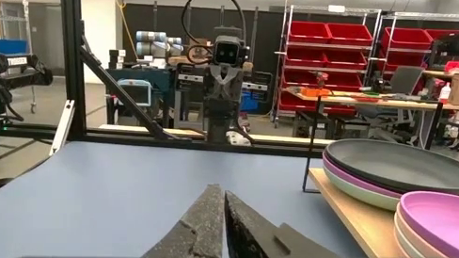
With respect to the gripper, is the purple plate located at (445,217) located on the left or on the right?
right
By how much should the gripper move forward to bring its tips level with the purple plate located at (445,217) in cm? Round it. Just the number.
17
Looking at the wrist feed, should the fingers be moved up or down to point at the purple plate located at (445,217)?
down
